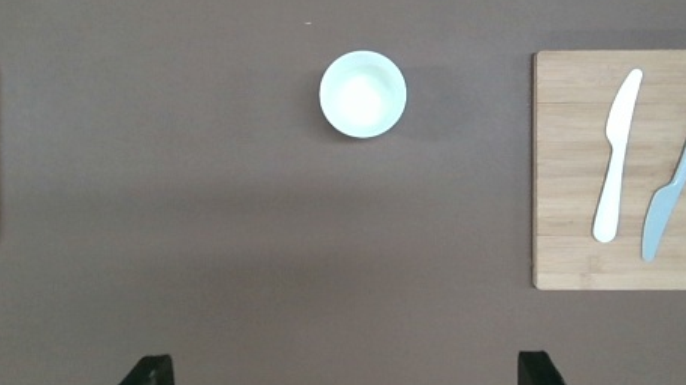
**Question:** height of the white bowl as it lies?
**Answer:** 6.6 cm.

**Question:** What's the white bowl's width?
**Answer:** 7.7 cm.

